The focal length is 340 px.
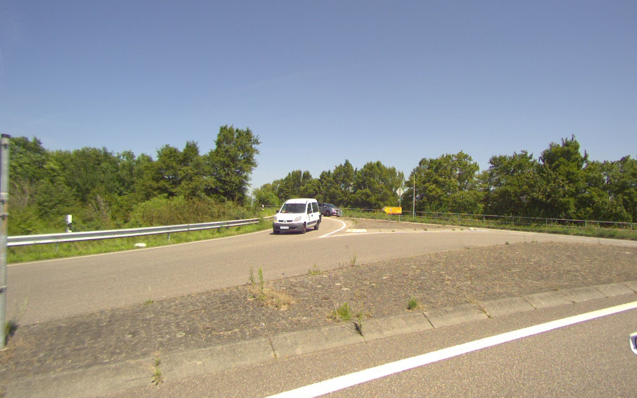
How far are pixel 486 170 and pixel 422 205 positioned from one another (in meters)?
8.78

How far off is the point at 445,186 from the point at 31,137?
70552 mm

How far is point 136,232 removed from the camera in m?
13.1

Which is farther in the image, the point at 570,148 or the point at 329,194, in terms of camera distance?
the point at 329,194

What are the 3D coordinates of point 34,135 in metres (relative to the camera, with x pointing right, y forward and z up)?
(-50.94, 60.52, 11.03)

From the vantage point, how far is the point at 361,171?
188 ft

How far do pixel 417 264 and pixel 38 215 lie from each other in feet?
133

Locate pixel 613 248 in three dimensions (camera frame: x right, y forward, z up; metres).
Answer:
(9.98, 11.52, -1.63)

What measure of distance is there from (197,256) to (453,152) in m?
42.5

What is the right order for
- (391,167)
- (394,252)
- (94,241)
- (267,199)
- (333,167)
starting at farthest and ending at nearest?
(267,199), (333,167), (391,167), (94,241), (394,252)

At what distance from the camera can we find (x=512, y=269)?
7071 millimetres

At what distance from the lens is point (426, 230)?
18043 mm

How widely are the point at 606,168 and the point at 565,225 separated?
27.3 feet

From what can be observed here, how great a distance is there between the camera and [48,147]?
2581 inches

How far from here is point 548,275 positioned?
650 centimetres

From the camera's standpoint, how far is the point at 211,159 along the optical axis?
3718cm

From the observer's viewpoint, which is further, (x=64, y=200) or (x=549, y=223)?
(x=64, y=200)

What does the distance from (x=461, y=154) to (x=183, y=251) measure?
43111 mm

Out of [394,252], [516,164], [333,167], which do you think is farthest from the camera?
[333,167]

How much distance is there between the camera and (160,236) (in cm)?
1434

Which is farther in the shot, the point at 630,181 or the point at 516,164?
the point at 516,164

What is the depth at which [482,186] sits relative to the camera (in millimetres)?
42291

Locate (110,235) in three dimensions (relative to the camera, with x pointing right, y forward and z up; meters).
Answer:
(-7.57, 12.31, -1.27)
